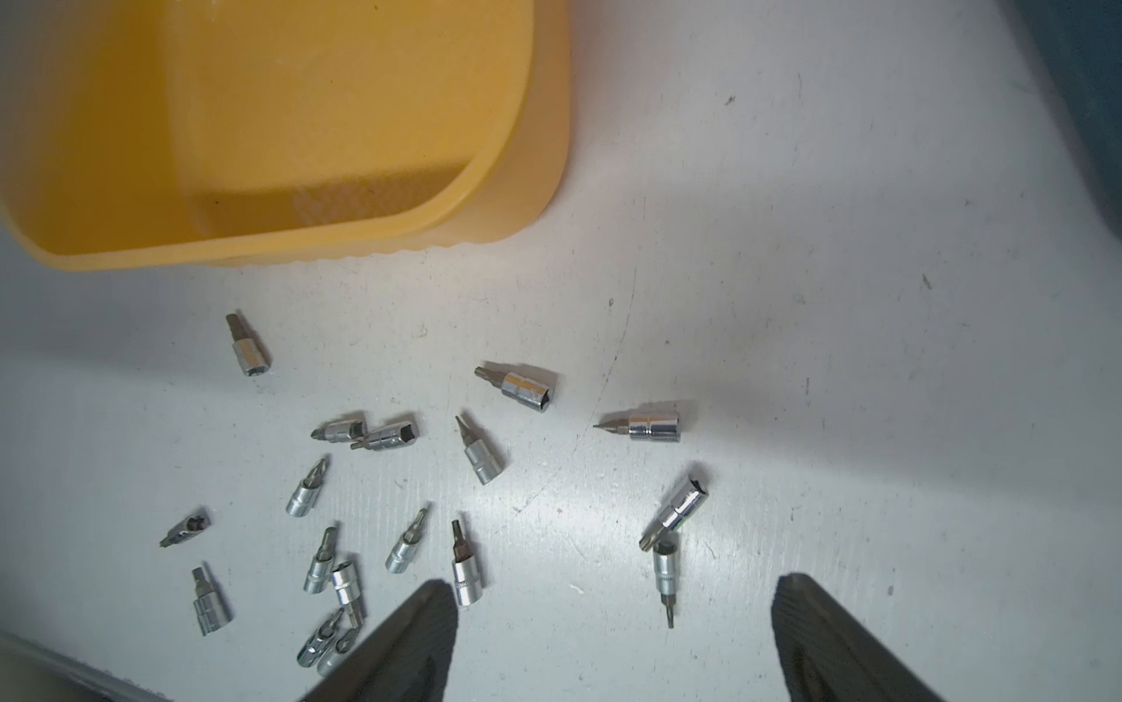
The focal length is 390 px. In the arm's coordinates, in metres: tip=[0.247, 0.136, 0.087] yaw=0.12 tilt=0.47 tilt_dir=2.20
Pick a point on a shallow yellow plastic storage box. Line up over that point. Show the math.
Shallow yellow plastic storage box: at (231, 133)
Where the gripper would land: (631, 476)
Error right in the picture ≈ -0.210 m
Error up in the picture ≈ 0.153 m
Picture right, in the arm's axes = (cos(yaw), sin(yaw)) = (cos(0.12), sin(0.12)) = (0.993, 0.120)
Picture up, in the arm's axes = (-sin(yaw), cos(yaw)) = (-0.120, 0.993)
Move = error right * picture right + error up * picture up = -0.210 * (0.993, 0.120) + 0.153 * (-0.120, 0.993) = (-0.227, 0.127) m
Target = tip + move = (0.247, 0.136) + (-0.227, 0.127) = (0.020, 0.263) m
Distance to move = sqrt((-0.227)^2 + 0.127^2) = 0.260 m
Lined up before the move (within 0.02 m)? 0.260 >= 0.02, so no
